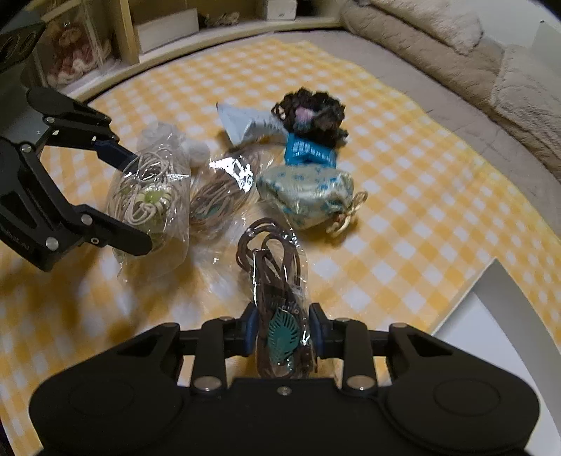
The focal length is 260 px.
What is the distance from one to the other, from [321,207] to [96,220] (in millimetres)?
163

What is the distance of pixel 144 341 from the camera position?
0.241 ft

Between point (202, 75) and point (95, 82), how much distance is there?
234 mm

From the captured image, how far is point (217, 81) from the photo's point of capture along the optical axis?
0.367 metres

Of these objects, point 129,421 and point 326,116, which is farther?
point 326,116

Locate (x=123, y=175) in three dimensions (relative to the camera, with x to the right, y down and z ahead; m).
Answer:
(-0.119, -0.049, 0.157)

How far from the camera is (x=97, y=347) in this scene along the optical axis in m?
0.163

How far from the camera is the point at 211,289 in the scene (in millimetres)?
205

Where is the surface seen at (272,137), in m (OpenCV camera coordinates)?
(-0.017, -0.126, 0.291)

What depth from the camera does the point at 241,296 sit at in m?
0.205

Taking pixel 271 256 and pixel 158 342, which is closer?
pixel 158 342

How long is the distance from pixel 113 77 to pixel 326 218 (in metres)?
0.500

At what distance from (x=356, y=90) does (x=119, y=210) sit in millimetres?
422

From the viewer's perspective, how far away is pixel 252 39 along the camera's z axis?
48.1cm

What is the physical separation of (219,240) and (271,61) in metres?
0.408

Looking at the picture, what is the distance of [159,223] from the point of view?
146 millimetres

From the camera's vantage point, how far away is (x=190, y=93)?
342mm

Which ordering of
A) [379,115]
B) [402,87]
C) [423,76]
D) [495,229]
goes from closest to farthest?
[495,229], [379,115], [402,87], [423,76]

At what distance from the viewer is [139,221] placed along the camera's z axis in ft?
0.455

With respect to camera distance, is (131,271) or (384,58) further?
(384,58)

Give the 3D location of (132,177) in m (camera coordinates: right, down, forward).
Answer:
(-0.107, -0.046, 0.154)

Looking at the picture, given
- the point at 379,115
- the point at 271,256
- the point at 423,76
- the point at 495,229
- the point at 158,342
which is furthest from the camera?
the point at 423,76

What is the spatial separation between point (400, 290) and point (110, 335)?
0.254 m
